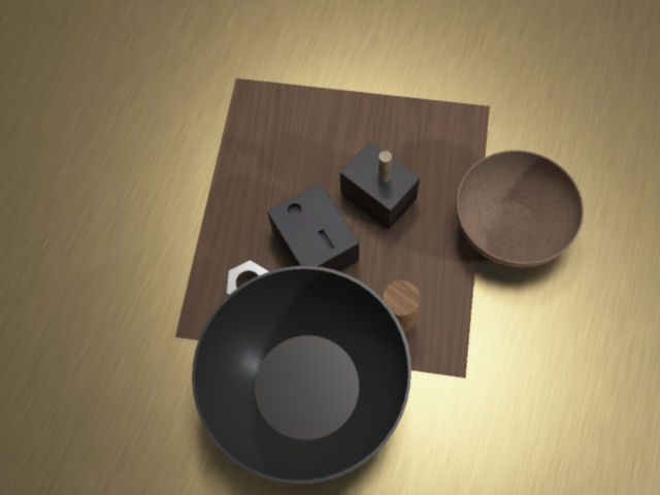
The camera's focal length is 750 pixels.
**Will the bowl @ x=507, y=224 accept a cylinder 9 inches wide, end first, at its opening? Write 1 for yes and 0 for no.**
0

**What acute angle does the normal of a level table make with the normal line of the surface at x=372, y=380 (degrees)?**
43°.

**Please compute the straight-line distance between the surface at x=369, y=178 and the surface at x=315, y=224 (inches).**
3 inches.

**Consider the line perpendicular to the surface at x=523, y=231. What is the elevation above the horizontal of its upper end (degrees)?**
90°.

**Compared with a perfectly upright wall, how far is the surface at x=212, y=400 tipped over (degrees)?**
26°.

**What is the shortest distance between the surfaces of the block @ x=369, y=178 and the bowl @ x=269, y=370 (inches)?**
3 inches.

